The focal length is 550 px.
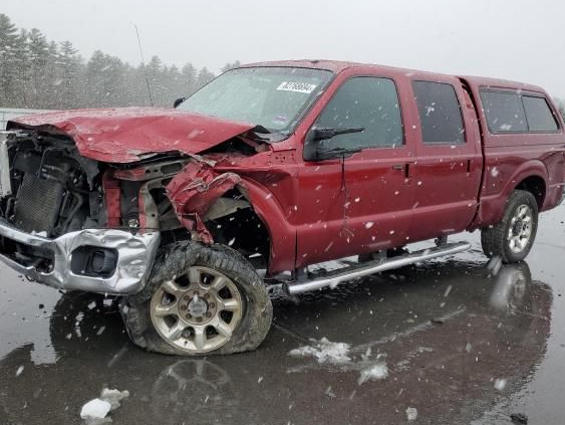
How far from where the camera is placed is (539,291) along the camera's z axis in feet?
18.5

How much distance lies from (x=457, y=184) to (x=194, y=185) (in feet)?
9.71

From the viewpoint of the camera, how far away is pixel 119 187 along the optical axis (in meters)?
3.47

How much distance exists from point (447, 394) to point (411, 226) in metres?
1.81

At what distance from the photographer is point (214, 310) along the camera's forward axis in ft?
12.3

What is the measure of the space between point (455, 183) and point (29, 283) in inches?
159

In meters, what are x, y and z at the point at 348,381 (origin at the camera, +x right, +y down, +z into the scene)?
(0.42, 1.07, 3.53)

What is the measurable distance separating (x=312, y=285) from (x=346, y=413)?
45.0 inches

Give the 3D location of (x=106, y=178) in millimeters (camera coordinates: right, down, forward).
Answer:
(-1075, -209, 3372)

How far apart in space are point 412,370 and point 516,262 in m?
3.59

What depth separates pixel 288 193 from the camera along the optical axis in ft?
12.8

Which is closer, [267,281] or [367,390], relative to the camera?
[367,390]

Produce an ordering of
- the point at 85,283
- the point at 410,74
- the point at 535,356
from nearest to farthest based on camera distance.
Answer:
the point at 85,283, the point at 535,356, the point at 410,74

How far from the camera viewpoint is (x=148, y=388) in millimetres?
3310

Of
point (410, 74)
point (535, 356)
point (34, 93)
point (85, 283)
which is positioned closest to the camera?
point (85, 283)

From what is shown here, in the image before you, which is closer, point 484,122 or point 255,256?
point 255,256

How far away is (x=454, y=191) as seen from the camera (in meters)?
5.32

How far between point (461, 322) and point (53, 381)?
3.22 meters

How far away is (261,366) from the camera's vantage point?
369 centimetres

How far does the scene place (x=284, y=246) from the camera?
399 centimetres

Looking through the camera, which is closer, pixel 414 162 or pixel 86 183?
pixel 86 183

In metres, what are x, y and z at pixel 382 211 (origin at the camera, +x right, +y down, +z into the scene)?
(0.83, -0.01, 4.62)

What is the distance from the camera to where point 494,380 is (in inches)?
145
